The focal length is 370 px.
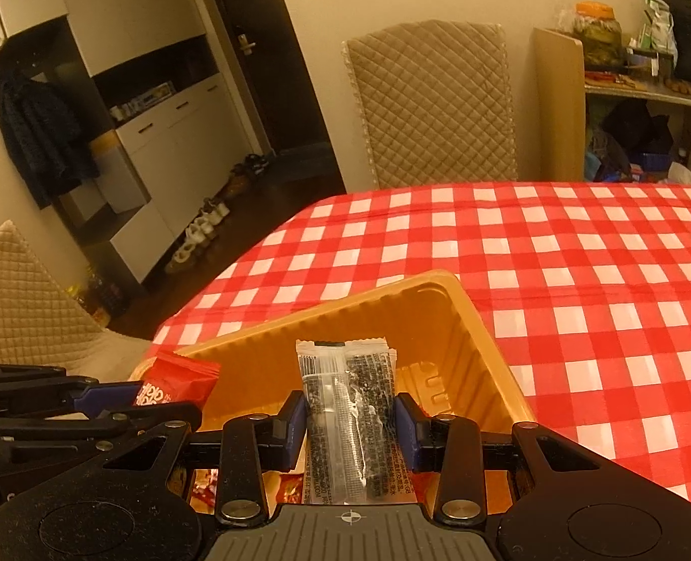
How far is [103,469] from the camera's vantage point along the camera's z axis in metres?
0.059

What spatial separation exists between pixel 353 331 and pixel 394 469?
0.160 meters

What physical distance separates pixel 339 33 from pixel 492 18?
47.2 centimetres

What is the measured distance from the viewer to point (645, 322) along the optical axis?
25.1 cm

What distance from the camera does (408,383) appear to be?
0.280 meters

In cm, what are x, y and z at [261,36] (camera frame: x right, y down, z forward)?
(-65.9, -192.9, 246.5)

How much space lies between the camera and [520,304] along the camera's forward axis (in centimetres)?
30.6

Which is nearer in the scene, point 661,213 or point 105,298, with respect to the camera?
point 661,213

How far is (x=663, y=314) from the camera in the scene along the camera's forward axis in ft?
0.815

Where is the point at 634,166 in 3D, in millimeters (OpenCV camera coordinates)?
(818, -347, 806)

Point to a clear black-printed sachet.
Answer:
(349,406)

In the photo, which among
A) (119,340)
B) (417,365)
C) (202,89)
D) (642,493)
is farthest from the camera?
(202,89)

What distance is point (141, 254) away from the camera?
1.943 meters

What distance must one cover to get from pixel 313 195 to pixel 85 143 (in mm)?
1463

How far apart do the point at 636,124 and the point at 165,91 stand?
8.958 ft

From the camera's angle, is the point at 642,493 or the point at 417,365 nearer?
the point at 642,493

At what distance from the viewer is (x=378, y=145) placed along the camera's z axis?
1.026 metres

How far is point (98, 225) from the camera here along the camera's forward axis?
193.4 cm
